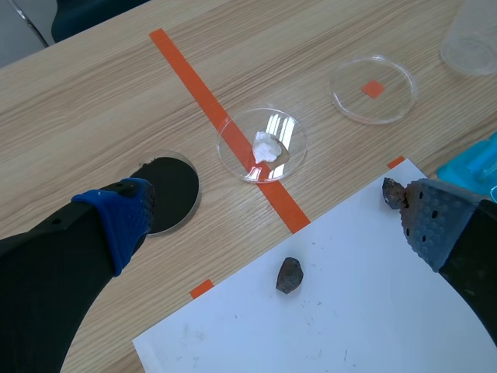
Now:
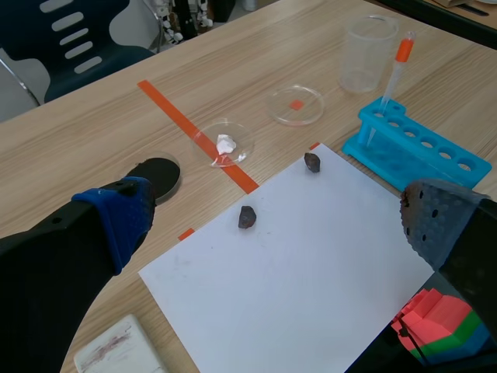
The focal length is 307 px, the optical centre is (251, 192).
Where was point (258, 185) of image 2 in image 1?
[308, 220]
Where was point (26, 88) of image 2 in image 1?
[25, 17]
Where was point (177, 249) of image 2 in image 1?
[188, 312]
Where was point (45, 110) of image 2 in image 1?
[29, 65]
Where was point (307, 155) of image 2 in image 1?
[388, 183]
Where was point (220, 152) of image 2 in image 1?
[258, 160]
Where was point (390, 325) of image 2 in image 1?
out of view
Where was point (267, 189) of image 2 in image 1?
[321, 230]
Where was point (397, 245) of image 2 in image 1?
out of view
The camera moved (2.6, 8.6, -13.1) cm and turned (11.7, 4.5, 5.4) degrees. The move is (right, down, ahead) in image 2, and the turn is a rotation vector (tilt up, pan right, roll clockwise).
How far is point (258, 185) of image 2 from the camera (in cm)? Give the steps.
In image 1: (308, 220)
Lens distortion: small
Corrected for the turn = (308, 220) rotated by (-11.7, -4.5, -5.4) degrees = (290, 280)
Parallax in y = 280 − 185 = 95 px
Pixels from centre = 280 − 192 = 88 px
Depth = (focal length × move down − pixels from centre × move ahead) / parallax = (307 × 8.6 − 88 × (-13.1)) / 95 = (2640.2 − (-1152.8)) / 95 = 3793 / 95 = 39.9 cm
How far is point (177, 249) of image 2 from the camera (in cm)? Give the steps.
In image 1: (188, 312)
Lens distortion: small
Corrected for the turn = (188, 312) rotated by (-11.7, -4.5, -5.4) degrees = (170, 403)
Parallax in y = 403 − 249 = 154 px
Pixels from centre = 403 − 192 = 211 px
Depth = (focal length × move down − pixels from centre × move ahead) / parallax = (307 × 8.6 − 211 × (-13.1)) / 154 = (2640.2 − (-2764.1)) / 154 = 5404.3 / 154 = 35.1 cm
